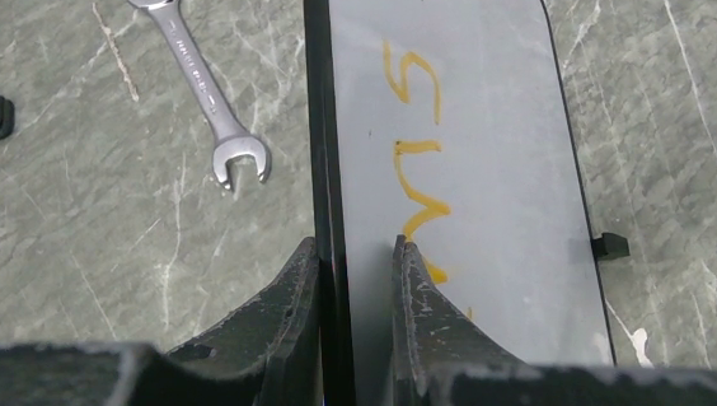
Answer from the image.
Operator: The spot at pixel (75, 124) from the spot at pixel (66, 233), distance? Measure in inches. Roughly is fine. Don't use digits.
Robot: three inches
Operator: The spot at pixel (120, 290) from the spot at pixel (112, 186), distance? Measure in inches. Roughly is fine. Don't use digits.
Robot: three inches
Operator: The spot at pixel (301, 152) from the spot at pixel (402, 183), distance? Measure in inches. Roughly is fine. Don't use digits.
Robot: eleven inches
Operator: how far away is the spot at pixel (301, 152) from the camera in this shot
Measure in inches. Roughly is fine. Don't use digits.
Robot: seventeen inches
